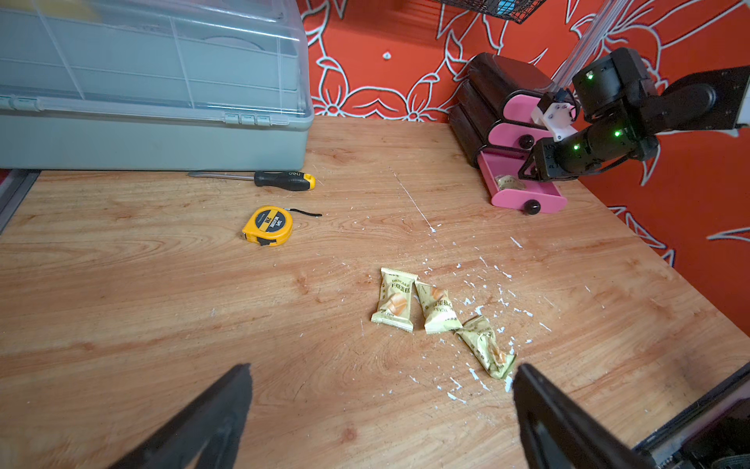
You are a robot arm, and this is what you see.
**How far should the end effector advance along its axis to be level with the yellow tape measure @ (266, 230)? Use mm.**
263

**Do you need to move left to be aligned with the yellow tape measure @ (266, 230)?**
Yes

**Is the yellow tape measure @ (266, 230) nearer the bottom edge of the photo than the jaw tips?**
No

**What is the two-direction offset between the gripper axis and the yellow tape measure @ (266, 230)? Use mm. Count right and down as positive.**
(-155, 81)

